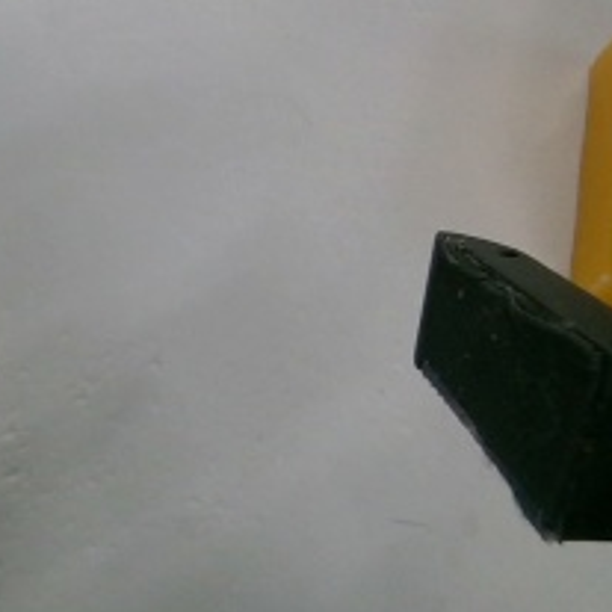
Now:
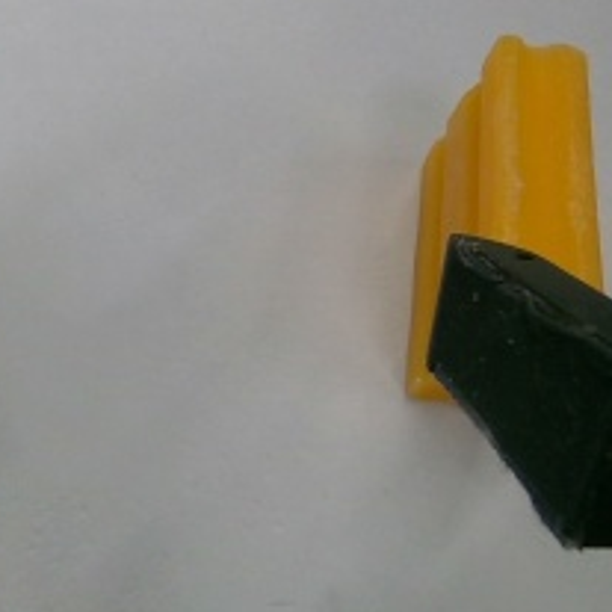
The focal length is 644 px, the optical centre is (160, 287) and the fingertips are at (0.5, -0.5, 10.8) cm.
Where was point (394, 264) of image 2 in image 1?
[554, 163]
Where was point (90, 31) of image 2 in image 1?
out of view
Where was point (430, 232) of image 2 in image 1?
[600, 137]
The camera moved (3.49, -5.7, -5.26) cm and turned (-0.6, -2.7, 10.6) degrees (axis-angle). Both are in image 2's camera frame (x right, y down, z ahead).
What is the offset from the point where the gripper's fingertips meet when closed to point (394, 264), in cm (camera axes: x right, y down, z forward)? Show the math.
In image 1: (554, 163)
Lens distortion: small
Without the rotation = (554, 163) rotated by (0.6, 2.7, -10.6) degrees = (566, 77)
Parallax in y = 77 - 264 = -187 px
Pixels from centre = 77 - 287 = -210 px
Depth = (focal length * move down - pixels from centre * move ahead) / parallax = (644 * (-5.7) - (-210) * (-5.26)) / (-187) = (-3670.8 - 1104.6) / (-187) = -4775.4 / (-187) = 25.5 cm
Right of the camera = (x - centre x) * depth / focal length = (394 - 160) * 25.5 / 644 = 9.3 cm
Down from the camera = (y - centre y) * depth / focal length = (264 - 287) * 25.5 / 644 = -0.9 cm
From the fingertips = (right, down, depth) - fingertips = (9.3, -0.9, 25.5) - (0.5, -0.5, 10.8) = (8.8, -0.4, 14.7) cm
If I closed now, would that point be between the fingertips? no
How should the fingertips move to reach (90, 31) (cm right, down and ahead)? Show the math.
In image 1: out of view, so can't triangulate
Depth by eye: about 30.8 cm
Right of the camera = (x - centre x) * depth / focal length = (90 - 160) * 30.8 / 644 = -3.3 cm
Down from the camera = (y - centre y) * depth / focal length = (31 - 287) * 30.8 / 644 = -12.2 cm
From the fingertips = (right, down, depth) - fingertips = (-3.3, -12.2, 30.8) - (0.5, -0.5, 10.8) = (-3.8, -11.7, 20.0) cm
If I closed now, would that point be between the fingertips? no
